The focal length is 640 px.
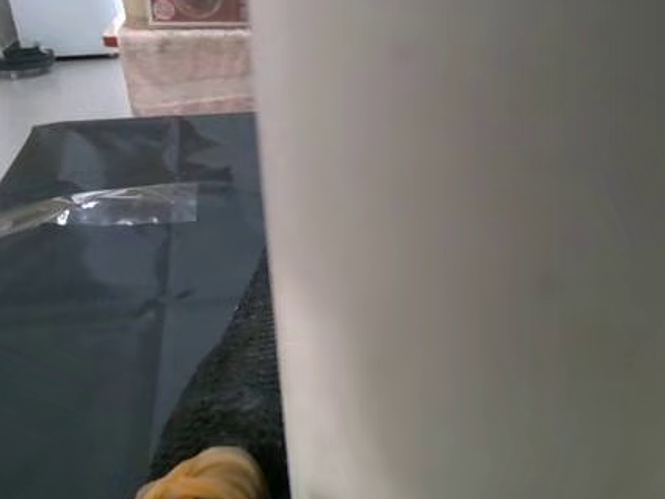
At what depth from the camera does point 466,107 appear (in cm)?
5.0

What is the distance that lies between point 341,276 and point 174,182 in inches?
19.38

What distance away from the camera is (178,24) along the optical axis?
114.5 cm

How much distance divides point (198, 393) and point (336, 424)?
0.055 ft

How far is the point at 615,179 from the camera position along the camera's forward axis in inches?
1.91

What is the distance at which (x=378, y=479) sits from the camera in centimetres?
6.9

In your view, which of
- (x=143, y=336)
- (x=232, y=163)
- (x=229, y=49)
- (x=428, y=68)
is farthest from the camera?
(x=229, y=49)

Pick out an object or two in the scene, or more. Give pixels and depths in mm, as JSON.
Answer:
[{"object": "white cylindrical leg", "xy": [560, 204], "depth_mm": 50}]

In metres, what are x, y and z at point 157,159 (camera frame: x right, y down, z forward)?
(-0.155, -0.081, 0.577)

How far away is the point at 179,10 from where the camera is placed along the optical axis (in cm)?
113.5

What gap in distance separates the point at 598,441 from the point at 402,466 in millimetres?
20

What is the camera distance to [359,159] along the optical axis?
55 mm

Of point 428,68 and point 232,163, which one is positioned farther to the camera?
point 232,163

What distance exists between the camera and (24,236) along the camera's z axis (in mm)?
461

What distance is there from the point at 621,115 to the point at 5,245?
0.472 metres

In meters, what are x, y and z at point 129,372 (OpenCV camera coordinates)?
(-0.102, 0.062, 0.335)

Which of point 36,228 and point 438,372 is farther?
point 36,228

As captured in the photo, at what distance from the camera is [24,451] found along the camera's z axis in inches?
11.59
